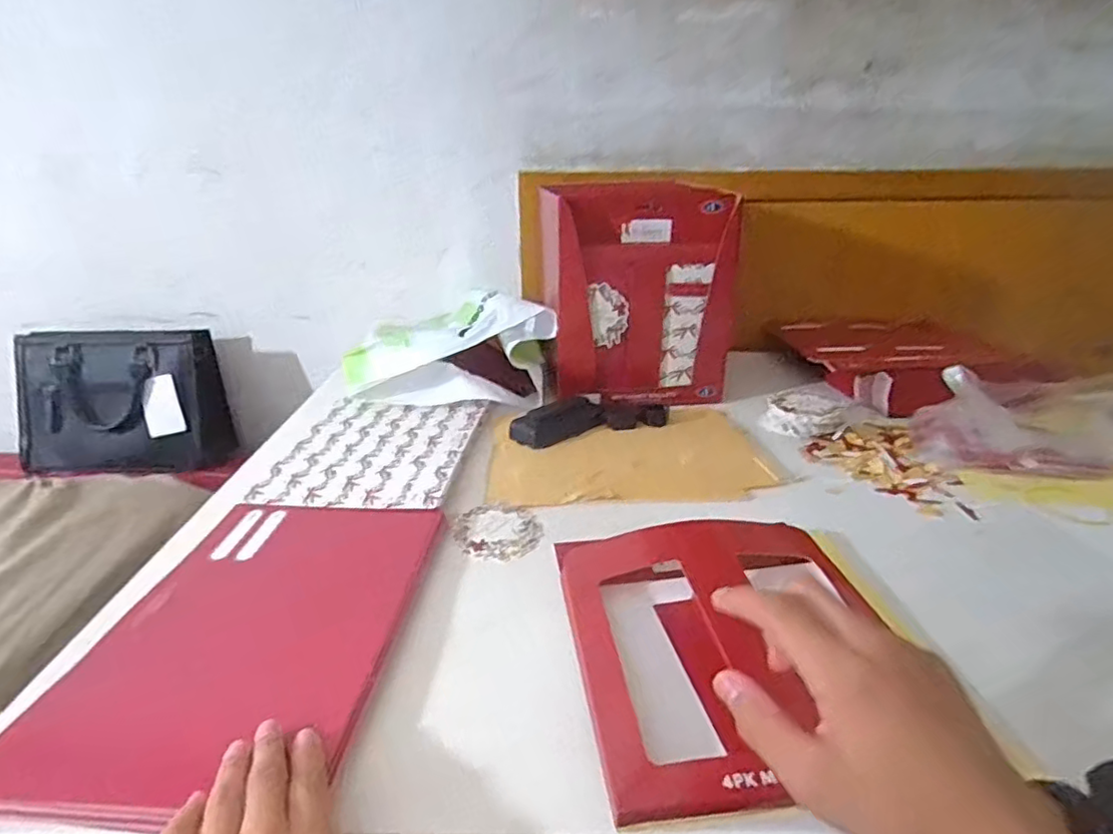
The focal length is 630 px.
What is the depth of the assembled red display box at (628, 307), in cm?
73.8
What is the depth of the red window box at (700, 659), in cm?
39.3
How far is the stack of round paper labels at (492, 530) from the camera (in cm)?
51.9
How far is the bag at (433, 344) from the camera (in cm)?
78.0
